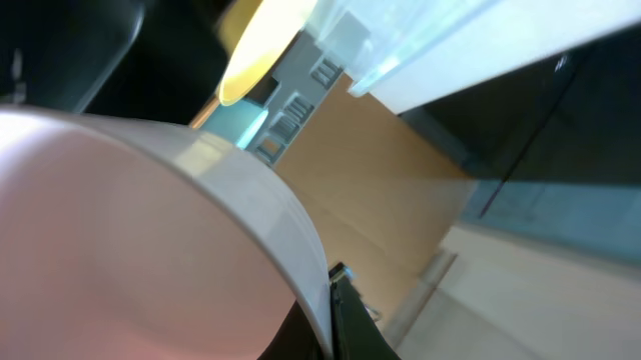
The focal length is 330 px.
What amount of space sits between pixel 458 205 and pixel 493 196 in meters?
2.067

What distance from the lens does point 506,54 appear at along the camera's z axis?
61.7 centimetres

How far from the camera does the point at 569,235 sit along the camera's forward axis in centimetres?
218.2

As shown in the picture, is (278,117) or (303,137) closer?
(278,117)

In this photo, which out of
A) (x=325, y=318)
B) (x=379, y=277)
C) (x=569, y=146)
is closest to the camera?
(x=325, y=318)

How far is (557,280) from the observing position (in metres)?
2.111

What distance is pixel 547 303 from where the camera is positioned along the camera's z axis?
6.900ft

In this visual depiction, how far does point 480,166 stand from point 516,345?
163.8 centimetres

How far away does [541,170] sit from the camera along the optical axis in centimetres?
261.2

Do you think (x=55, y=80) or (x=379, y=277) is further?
(x=379, y=277)

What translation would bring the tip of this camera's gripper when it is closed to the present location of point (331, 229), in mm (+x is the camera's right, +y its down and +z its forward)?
(29, 136, 1040)

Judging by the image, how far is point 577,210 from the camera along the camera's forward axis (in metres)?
2.206

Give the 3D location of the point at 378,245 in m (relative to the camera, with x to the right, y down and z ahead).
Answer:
(0.200, 0.235, 1.179)

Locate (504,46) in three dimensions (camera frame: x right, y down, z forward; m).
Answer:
(0.336, -0.249, 0.597)

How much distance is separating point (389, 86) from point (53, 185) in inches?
38.75

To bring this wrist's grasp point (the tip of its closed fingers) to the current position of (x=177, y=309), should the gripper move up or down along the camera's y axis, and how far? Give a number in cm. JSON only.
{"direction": "down", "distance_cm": 2.2}

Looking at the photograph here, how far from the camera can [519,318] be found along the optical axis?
7.319 feet

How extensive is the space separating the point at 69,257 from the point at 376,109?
109.1 centimetres

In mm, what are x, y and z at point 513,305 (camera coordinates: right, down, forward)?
(1367, 898, 2314)

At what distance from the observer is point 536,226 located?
243.6cm

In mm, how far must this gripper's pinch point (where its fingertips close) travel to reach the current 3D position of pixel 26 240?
102

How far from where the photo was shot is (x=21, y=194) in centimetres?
10.1

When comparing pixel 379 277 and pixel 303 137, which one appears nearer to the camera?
pixel 303 137

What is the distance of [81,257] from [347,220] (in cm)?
104.4

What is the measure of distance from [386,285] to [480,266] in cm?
193.4

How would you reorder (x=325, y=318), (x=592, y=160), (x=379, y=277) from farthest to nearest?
1. (x=592, y=160)
2. (x=379, y=277)
3. (x=325, y=318)

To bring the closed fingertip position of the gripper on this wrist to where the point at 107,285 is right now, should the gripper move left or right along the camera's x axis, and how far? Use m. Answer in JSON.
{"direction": "left", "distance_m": 0.086}
